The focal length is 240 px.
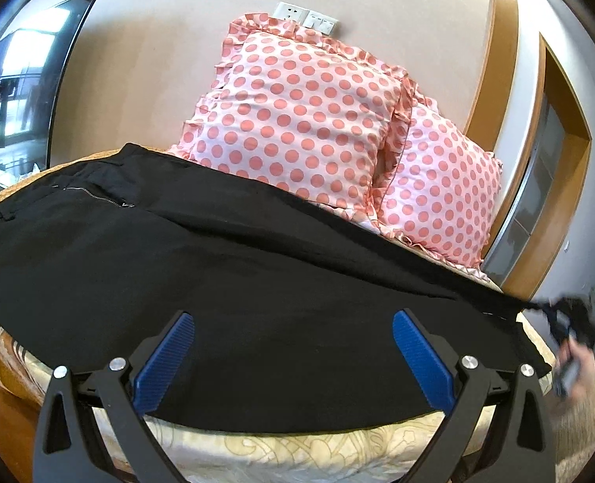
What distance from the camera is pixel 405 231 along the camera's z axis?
0.556 m

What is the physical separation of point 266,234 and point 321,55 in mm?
491

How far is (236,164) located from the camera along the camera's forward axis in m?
0.485

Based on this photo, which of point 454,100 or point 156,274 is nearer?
point 156,274

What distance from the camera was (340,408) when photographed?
0.129 metres

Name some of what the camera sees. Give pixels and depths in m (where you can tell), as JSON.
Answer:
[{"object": "cream patterned bedspread", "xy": [295, 451], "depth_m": 0.094}, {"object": "wall socket", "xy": [291, 12]}, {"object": "wood-framed window", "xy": [550, 178]}]

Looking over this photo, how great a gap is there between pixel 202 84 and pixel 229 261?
57.4 centimetres

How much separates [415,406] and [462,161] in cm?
61.6

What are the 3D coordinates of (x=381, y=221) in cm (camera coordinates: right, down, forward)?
(21.1, -5.1, 58.3)

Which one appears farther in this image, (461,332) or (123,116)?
(123,116)

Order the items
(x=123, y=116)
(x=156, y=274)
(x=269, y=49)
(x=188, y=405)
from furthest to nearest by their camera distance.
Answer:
(x=123, y=116), (x=269, y=49), (x=156, y=274), (x=188, y=405)

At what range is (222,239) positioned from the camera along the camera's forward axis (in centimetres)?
25.2

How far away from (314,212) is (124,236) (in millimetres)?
274

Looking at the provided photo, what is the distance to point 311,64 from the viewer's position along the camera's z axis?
45.4 cm

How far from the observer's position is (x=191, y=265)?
0.637ft

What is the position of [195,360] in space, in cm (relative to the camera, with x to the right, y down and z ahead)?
(-6.2, 7.2, 12.4)

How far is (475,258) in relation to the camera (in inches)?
22.83

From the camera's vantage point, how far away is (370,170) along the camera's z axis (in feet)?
1.809
